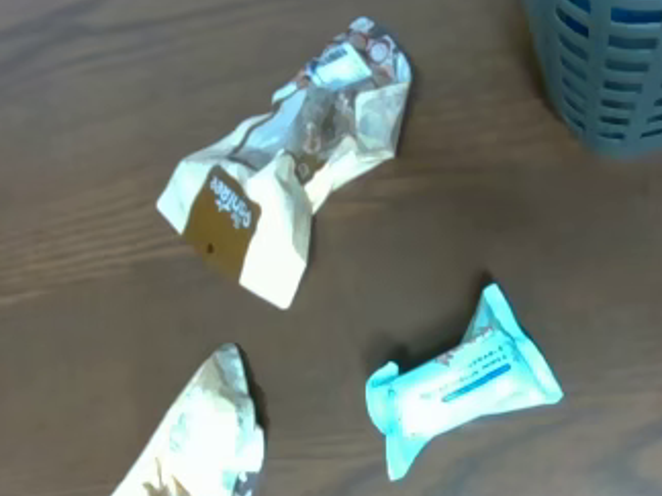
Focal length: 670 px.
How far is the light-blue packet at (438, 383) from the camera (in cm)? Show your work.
Actual span ≈ 11.7 cm
Edges: (370, 417), (529, 339)
Span in the image = √((529 - 370)² + (417 - 339)²) = 177 px
Distance = focal length × actual span / span in the image = 670 × 11.7 / 177 = 44.3 cm
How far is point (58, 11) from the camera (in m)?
0.608
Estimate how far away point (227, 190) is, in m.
0.486
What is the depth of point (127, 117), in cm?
56.6
